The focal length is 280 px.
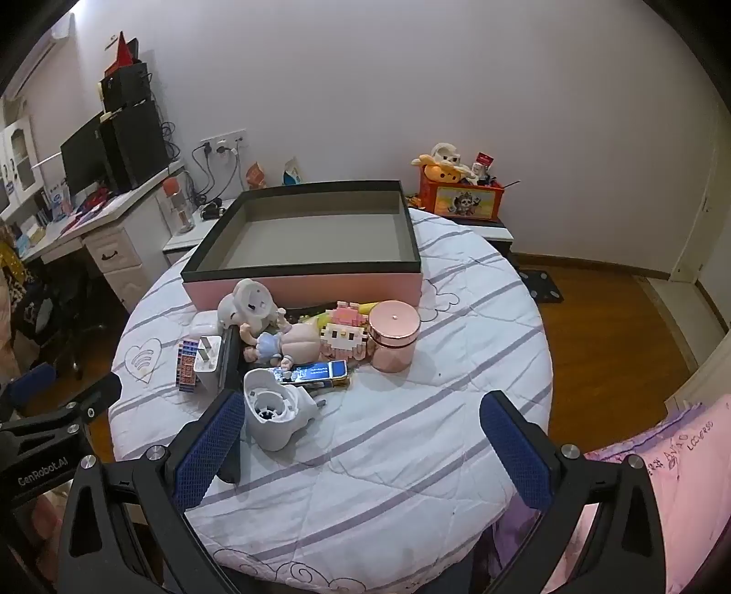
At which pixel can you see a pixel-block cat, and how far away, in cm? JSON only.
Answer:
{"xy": [345, 338], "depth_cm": 25.8}

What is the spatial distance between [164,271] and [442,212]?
1.223m

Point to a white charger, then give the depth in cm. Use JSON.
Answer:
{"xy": [207, 361], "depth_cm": 21.9}

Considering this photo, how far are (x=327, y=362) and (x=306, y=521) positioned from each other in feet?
0.485

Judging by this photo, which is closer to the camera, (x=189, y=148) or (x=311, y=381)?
(x=311, y=381)

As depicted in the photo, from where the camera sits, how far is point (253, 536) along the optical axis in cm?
15.4

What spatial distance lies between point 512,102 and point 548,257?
98.5cm

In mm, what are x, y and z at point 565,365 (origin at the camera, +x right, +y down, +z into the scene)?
(935, 237, 1020)

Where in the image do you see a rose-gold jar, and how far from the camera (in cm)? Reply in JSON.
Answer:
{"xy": [394, 334], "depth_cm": 22.8}

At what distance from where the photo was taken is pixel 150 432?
8.16 inches

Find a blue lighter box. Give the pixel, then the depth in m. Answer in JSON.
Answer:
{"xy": [320, 370], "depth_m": 0.249}

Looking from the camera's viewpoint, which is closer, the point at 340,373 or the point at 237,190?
the point at 340,373

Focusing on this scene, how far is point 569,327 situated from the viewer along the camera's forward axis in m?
1.165

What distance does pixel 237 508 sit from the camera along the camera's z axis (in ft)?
0.553

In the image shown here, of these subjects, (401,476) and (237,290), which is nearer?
(401,476)

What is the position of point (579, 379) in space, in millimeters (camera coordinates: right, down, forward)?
(988, 297, 963)

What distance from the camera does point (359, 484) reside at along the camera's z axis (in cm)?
18.6

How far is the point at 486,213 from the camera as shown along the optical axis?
104.6 cm

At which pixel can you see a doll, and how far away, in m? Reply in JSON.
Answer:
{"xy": [283, 341], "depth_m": 0.254}

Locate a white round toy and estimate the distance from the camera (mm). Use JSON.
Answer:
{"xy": [249, 304], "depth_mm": 262}

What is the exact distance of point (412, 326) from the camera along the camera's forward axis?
23.3 centimetres

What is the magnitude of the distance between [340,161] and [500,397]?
1.268 meters

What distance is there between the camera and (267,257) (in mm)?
387
